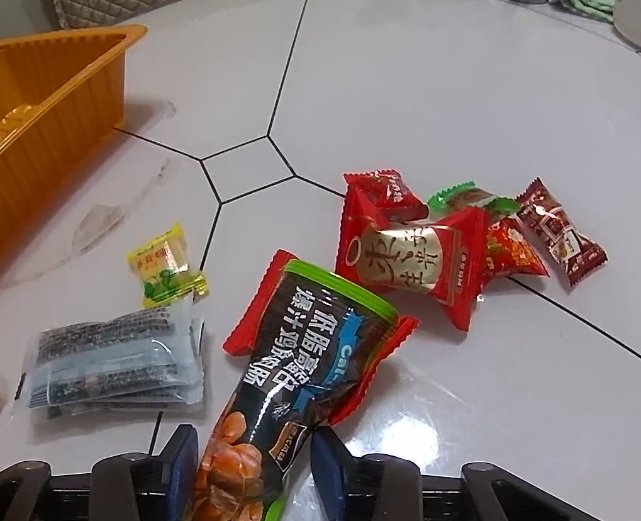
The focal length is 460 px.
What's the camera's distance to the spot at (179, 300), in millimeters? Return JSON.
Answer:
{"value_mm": 194}
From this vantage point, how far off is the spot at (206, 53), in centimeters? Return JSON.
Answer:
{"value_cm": 37.9}
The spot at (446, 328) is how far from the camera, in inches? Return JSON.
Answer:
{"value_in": 7.8}
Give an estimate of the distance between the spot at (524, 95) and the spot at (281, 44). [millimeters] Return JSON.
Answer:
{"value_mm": 202}
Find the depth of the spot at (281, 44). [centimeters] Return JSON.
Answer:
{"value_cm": 37.5}
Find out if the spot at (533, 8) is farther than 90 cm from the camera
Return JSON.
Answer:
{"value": false}
